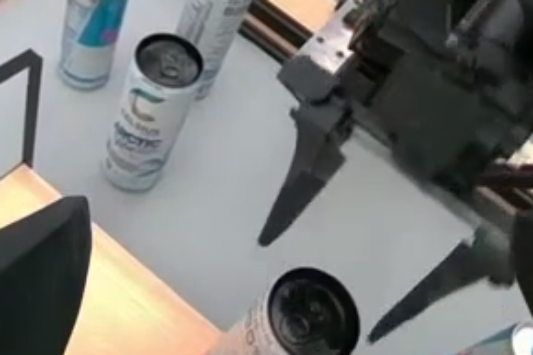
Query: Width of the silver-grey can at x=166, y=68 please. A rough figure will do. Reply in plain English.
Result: Edge to edge, the silver-grey can at x=166, y=68 spans 5 cm.
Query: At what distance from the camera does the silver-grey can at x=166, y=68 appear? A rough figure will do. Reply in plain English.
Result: In this image, the depth of the silver-grey can at x=166, y=68 is roughly 45 cm.
